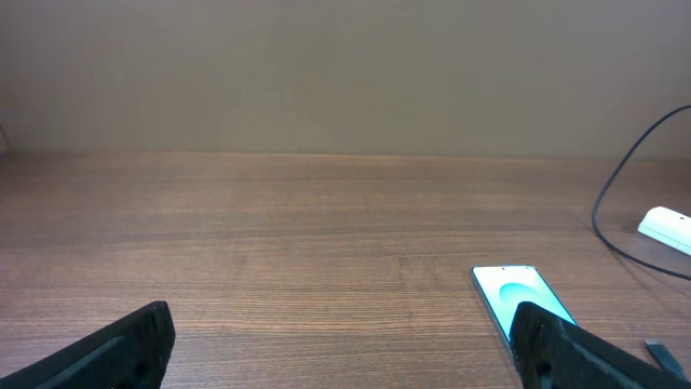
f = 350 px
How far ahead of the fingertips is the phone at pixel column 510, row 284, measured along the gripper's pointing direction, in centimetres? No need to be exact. 20 cm more.
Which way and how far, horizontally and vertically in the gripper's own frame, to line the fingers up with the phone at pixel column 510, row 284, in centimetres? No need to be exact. It's 16 cm to the right and 16 cm down in the gripper's frame.
